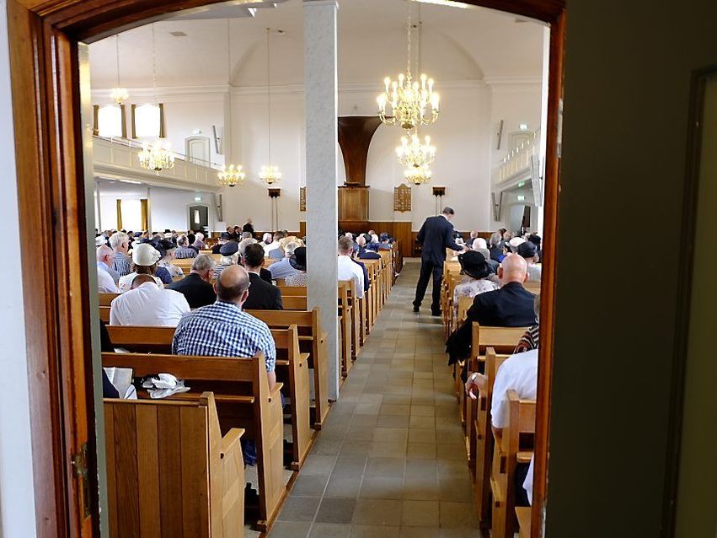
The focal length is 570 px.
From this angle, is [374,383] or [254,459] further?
[374,383]

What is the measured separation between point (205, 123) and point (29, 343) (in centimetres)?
1853

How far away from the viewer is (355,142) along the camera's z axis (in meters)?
18.0

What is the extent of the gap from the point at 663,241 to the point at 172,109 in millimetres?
19790

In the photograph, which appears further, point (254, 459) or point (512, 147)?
point (512, 147)

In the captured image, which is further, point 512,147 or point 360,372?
point 512,147

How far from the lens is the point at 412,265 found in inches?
691

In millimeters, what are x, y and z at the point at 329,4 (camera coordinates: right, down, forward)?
(-224, -2071, 4452)

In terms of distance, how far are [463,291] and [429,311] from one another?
11.6ft

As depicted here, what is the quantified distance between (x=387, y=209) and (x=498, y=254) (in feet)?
35.5

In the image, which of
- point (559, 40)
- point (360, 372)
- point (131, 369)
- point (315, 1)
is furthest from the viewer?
point (360, 372)

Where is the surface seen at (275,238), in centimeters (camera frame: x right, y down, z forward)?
(-218, -80, 1483)

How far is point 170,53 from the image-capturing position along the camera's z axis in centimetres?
1691

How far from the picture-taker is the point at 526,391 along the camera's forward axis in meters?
2.37

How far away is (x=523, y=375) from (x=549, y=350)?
127cm

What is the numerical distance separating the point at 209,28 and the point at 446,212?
10.9m

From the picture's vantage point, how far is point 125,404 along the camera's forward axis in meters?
2.05

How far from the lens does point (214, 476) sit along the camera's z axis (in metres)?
2.16

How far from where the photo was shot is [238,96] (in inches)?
737

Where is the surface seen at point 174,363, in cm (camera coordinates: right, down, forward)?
(-89, 46, 275)

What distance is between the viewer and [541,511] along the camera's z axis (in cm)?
118

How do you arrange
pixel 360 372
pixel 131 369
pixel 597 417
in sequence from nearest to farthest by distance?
1. pixel 597 417
2. pixel 131 369
3. pixel 360 372

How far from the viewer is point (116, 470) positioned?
212cm
